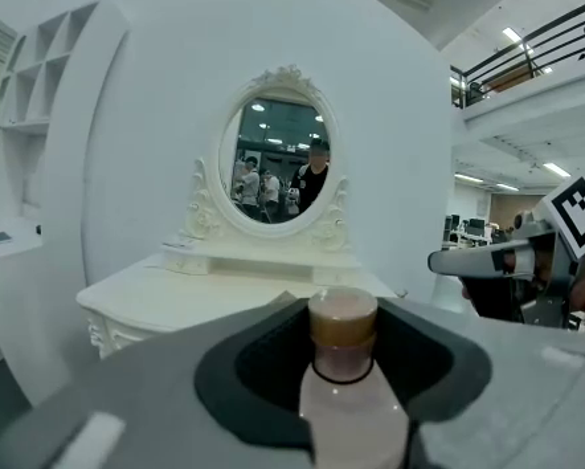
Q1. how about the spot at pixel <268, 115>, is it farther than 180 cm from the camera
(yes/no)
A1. No

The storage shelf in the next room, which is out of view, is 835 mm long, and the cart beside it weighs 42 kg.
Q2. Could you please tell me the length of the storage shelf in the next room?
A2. The storage shelf in the next room is 835 mm long.

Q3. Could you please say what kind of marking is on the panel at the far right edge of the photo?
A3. A black-and-white square pattern.

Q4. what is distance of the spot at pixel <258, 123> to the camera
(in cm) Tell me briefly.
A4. It's about 75.3 cm away.

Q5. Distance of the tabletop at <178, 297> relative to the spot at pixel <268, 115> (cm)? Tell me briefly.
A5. Around 72.4 cm, point to point.

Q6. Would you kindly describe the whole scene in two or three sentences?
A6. A white, ornate dressing table with an oval mirror stands against a pale wall, and several people are reflected in the glass. In the foreground, dark gripper jaws surround a pinkish object with a brownish band near its top. On the right, there is other equipment, with a bright room and an upper level with a railing behind it.

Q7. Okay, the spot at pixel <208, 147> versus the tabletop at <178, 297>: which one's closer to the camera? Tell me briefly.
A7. It looks like the tabletop at <178, 297> is nearer.

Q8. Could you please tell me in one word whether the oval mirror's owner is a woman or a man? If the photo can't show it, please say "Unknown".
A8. Unknown

